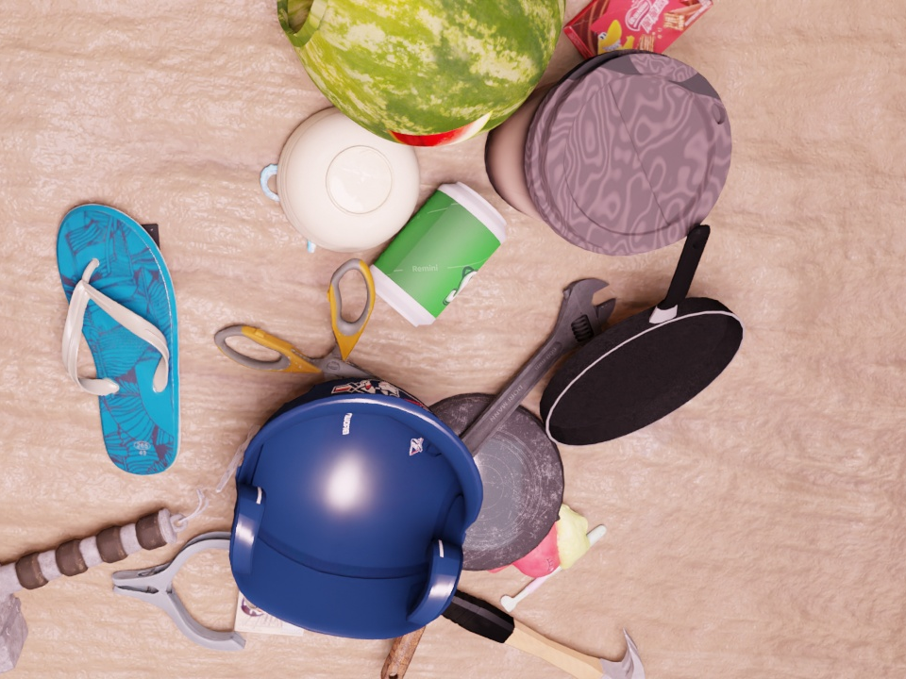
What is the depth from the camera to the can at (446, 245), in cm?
89.5
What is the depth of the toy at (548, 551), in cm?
100.8
